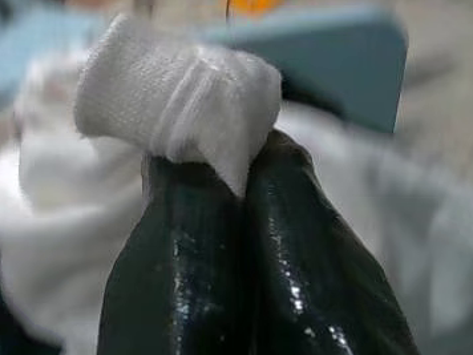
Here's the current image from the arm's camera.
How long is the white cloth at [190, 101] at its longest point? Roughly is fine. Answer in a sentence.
I'd say 3 cm.
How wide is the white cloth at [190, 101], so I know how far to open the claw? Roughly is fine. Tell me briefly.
roughly 2 cm
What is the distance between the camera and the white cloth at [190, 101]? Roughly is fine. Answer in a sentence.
The depth is 7 cm.
